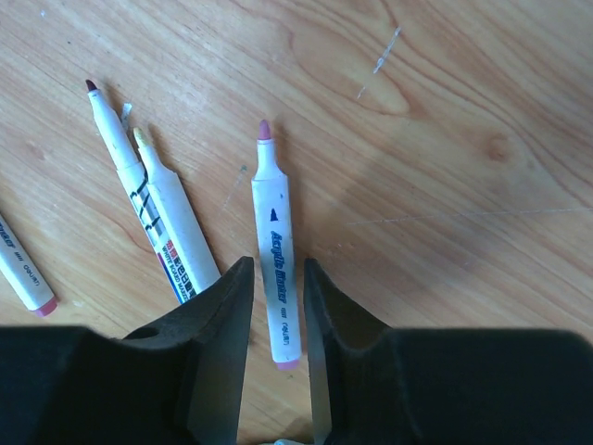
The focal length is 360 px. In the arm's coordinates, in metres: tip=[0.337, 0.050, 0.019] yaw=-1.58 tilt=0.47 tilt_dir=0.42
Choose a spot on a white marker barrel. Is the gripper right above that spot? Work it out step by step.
White marker barrel: pixel (276, 240)
Where the gripper would land: (278, 267)
Error right in the picture ≈ 0.001 m
Error up in the picture ≈ 0.015 m
Picture right, in the arm's axes = (cos(yaw), sin(yaw)) = (cos(-1.58), sin(-1.58)) = (-0.009, -1.000)
Picture up, in the arm's axes = (-sin(yaw), cos(yaw)) = (1.000, -0.009)
Move = error right × picture right + error up × picture up = 0.001 × (-0.009, -1.000) + 0.015 × (1.000, -0.009) = (0.015, -0.001) m
New position = tip + move = (0.337, 0.050) + (0.015, -0.001) = (0.352, 0.049) m
Distance to move = √(0.015² + (-0.001)²) = 0.015 m
Lined up (within 0.02 m)? 0.015 < 0.02, so yes
